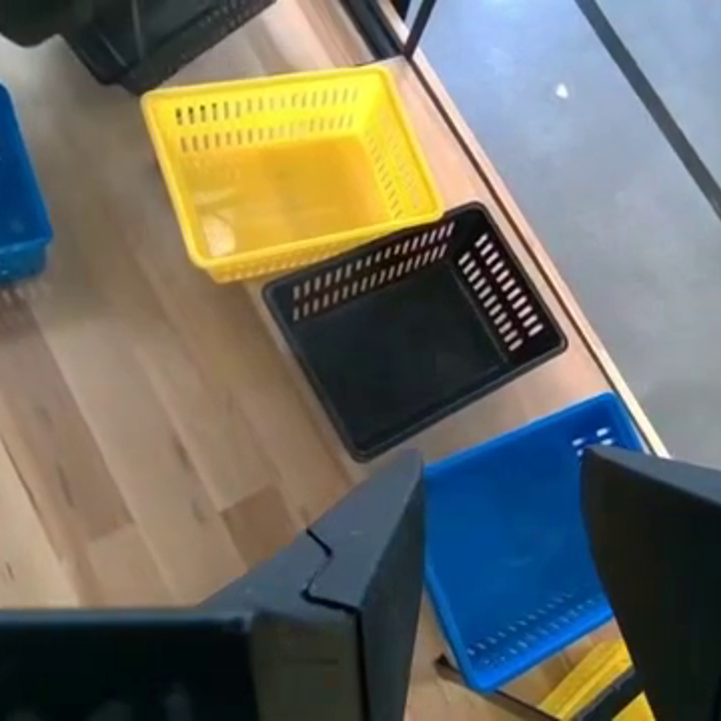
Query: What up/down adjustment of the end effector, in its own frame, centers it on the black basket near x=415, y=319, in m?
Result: down by 0.080 metres
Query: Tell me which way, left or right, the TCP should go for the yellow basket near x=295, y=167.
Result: left
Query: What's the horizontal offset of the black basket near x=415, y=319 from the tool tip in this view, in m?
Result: left by 0.036 metres
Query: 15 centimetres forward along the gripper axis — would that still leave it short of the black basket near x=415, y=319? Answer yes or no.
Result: yes
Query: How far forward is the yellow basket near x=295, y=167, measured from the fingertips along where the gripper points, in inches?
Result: 16.3 inches
